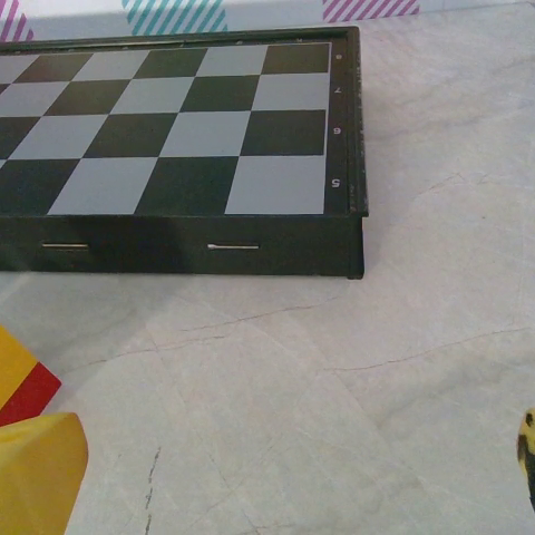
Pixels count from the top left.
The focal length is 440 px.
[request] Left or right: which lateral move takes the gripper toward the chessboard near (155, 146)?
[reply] Left
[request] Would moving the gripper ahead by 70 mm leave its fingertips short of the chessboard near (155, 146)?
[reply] Yes
